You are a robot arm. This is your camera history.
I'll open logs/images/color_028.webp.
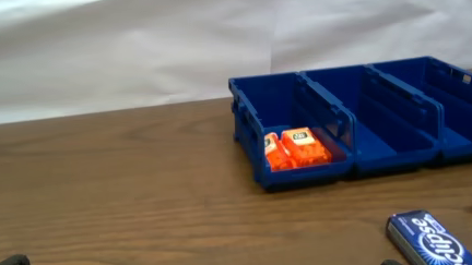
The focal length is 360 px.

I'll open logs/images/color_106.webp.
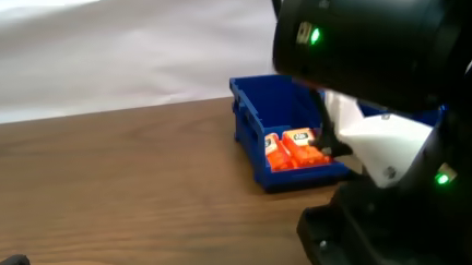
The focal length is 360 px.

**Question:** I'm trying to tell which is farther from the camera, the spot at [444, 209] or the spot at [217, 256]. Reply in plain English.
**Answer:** For the spot at [444, 209] versus the spot at [217, 256], the deeper object is the spot at [217, 256].

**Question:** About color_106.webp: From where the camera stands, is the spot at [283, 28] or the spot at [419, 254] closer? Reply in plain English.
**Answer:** Between the spot at [283, 28] and the spot at [419, 254], the lens is nearest to the spot at [283, 28].

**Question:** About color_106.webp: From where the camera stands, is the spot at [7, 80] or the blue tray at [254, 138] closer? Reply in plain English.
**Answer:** Comparing the spot at [7, 80] and the blue tray at [254, 138], the smaller distance from the camera belongs to the blue tray at [254, 138].

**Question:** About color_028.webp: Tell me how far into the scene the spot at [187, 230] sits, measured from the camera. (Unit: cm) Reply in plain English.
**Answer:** The distance between the lens and the spot at [187, 230] is 34.9 centimetres.

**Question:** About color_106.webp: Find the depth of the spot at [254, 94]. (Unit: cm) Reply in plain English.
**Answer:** As far as I can tell, the spot at [254, 94] is 50.5 centimetres from the camera.

